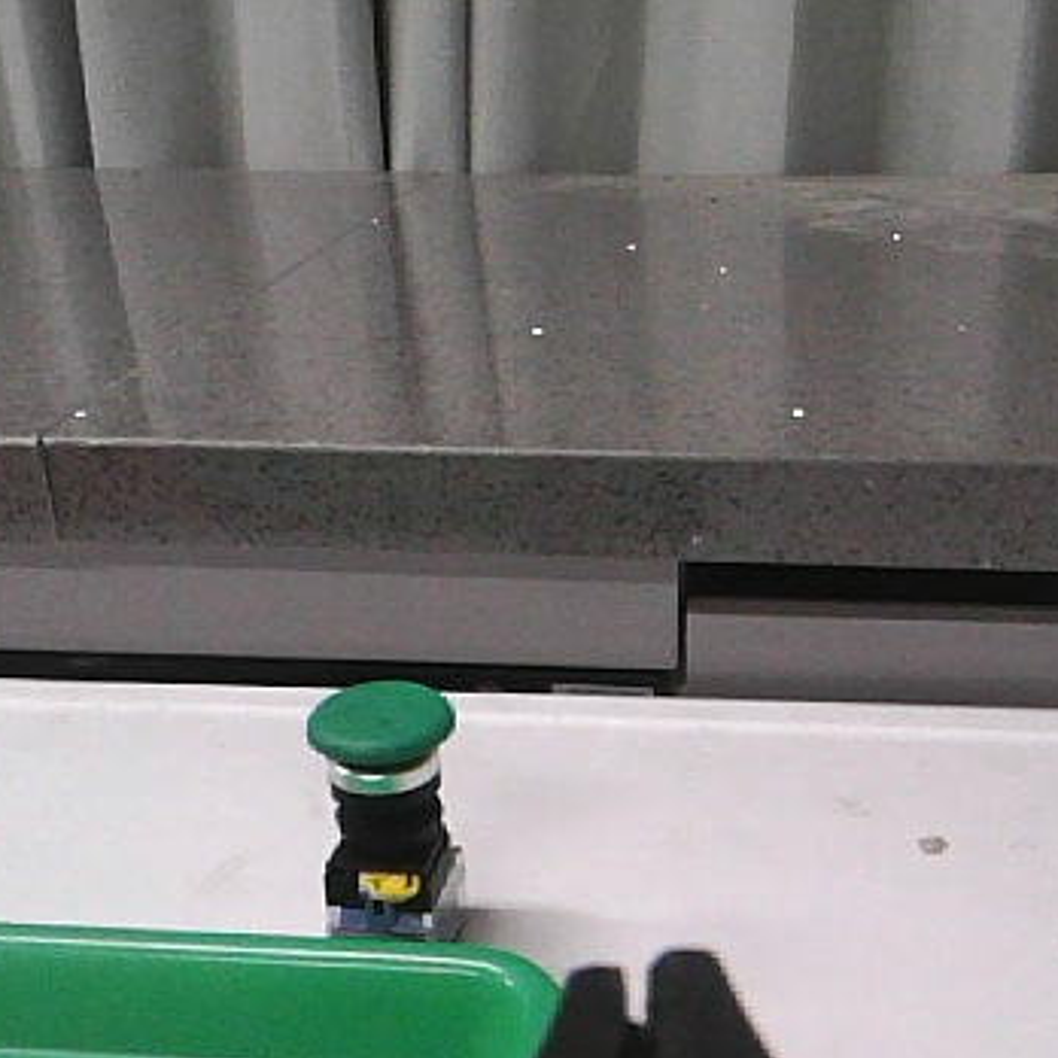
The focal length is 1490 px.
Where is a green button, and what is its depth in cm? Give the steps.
Location: (372, 728)
Edge pixels: (308, 725), (454, 725)
Size in pixels = 454 − 308 = 146 px
Physical size ≈ 3.7 cm
Distance = focal length × physical size / size in pixels = 1490 × 3.7 / 146 = 37.8 cm
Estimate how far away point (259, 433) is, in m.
0.54
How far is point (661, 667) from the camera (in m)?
0.56
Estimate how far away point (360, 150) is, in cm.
101.8
